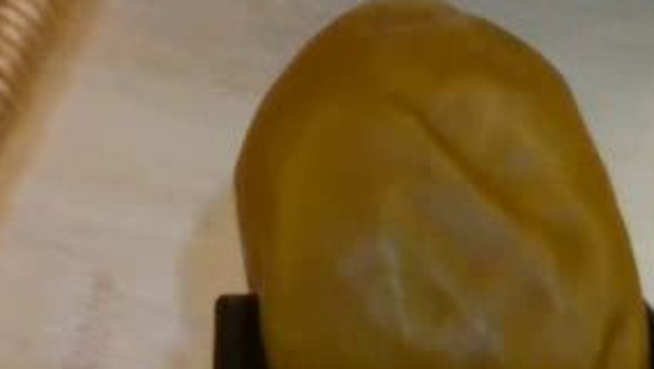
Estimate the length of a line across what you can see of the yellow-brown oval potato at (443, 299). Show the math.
Actual size ≈ 4.2 cm
Edge pixels: (264, 343), (631, 254)
Apparent size = √((631 − 264)² + (343 − 254)²) = 378 px
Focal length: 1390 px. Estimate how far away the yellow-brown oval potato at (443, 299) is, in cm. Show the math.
Distance = focal length × actual size / apparent size = 1390 × 4.2 / 378 = 15.4 cm
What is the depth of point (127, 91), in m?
0.321
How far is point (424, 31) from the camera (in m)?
0.169
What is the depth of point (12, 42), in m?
0.255
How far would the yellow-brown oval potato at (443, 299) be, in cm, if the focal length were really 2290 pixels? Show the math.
Distance = focal length × actual size / apparent size = 2290 × 4.2 / 378 = 25.4 cm
